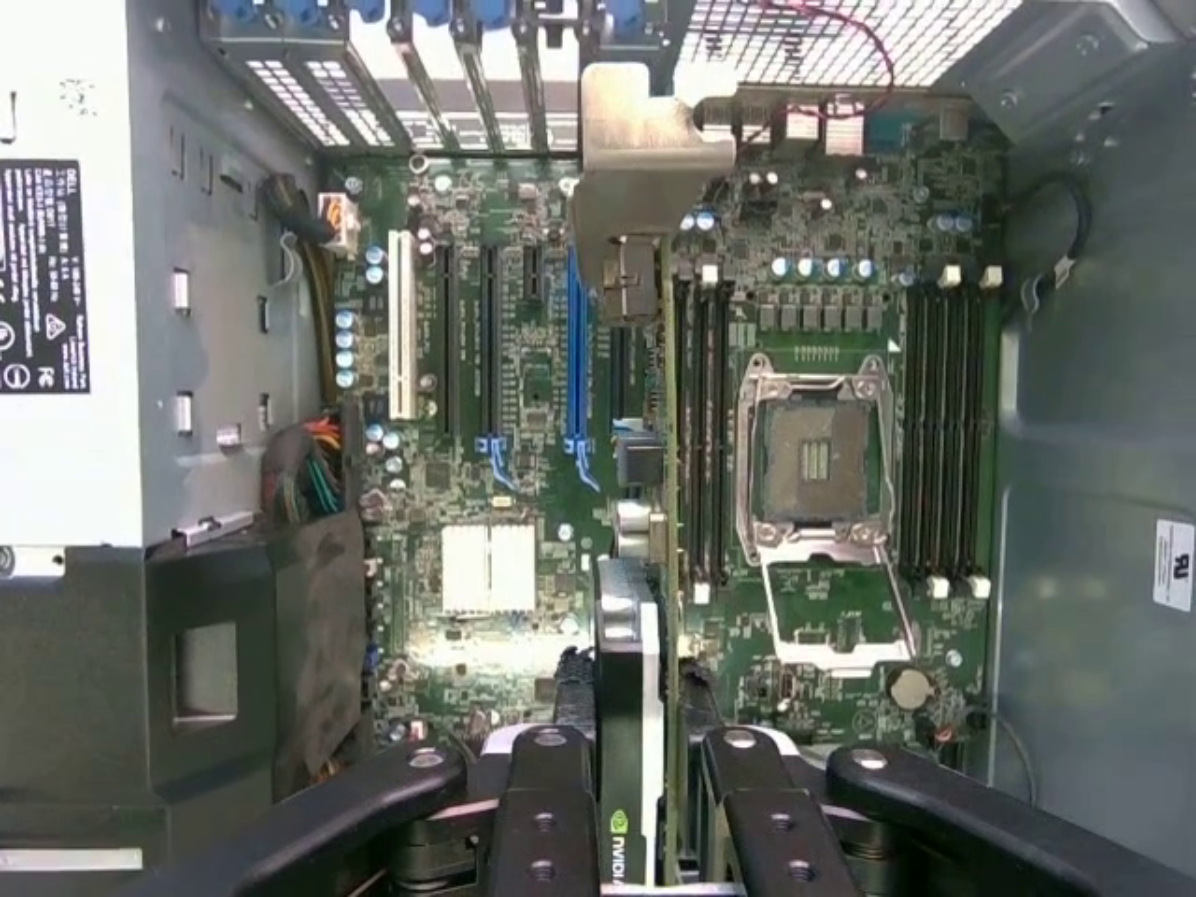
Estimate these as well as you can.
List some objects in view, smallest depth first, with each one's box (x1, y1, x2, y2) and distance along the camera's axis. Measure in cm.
1. black RAM slot: [435, 245, 460, 439]; 34.4 cm
2. black RAM slot: [478, 247, 501, 435]; 34.7 cm
3. black RAM slot: [523, 245, 544, 305]; 34.7 cm
4. blue PCIe slot: [564, 249, 600, 491]; 35.2 cm
5. black RAM slot: [695, 288, 718, 581]; 35.2 cm
6. black RAM slot: [609, 327, 632, 419]; 35.2 cm
7. black RAM slot: [961, 292, 987, 574]; 35.4 cm
8. black RAM slot: [927, 290, 951, 572]; 35.5 cm
9. green motherboard: [335, 133, 1004, 744]; 35.5 cm
10. black RAM slot: [904, 290, 933, 576]; 35.5 cm
11. black RAM slot: [686, 293, 708, 579]; 35.6 cm
12. black RAM slot: [899, 292, 921, 576]; 35.6 cm
13. black RAM slot: [706, 292, 729, 585]; 35.7 cm
14. metal CPU socket: [753, 400, 873, 525]; 35.7 cm
15. black RAM slot: [916, 288, 940, 576]; 35.8 cm

